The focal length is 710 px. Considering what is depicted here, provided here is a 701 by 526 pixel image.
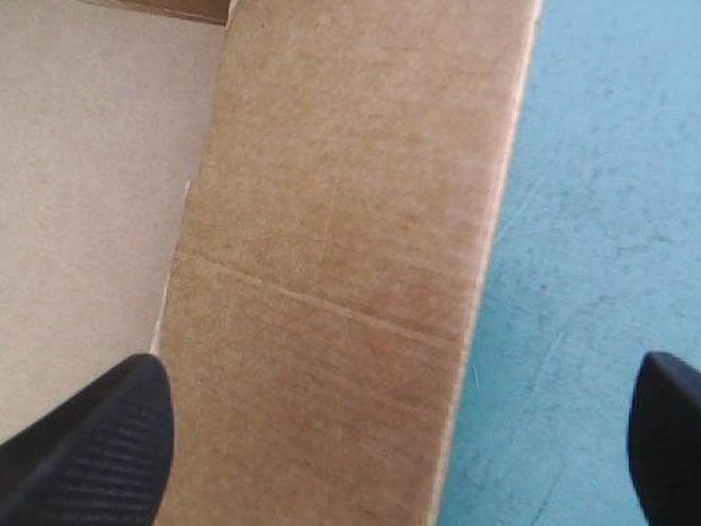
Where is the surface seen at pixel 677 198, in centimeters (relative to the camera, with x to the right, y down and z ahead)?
(12.2, -2.4, 26.1)

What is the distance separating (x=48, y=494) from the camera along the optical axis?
0.087 metres

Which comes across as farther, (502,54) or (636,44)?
(636,44)

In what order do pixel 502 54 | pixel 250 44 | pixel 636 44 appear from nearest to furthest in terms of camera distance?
pixel 502 54
pixel 250 44
pixel 636 44

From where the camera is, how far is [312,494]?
17.9 cm

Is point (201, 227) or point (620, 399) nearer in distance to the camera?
point (201, 227)

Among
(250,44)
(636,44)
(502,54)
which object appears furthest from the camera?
(636,44)

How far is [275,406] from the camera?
7.32 inches

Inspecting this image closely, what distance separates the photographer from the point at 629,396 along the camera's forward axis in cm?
26.6

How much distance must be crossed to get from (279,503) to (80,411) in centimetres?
9.4

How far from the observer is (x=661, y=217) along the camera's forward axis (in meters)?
0.262

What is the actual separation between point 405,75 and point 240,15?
0.062 m

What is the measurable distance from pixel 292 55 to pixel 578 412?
0.170 metres

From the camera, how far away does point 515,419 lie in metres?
0.270

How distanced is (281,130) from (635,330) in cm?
15.8

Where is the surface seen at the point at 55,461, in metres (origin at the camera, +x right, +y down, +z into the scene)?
(-0.035, 0.023, 0.089)

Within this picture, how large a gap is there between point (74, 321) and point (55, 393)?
2.8 cm

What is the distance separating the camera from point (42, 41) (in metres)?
0.280

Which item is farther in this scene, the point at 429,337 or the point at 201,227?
the point at 201,227

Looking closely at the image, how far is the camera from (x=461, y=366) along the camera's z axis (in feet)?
0.517

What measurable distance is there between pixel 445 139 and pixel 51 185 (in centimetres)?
18.3

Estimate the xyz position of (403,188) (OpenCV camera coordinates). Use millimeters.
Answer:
(13, -17, 166)

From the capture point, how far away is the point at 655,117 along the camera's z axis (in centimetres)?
26.0
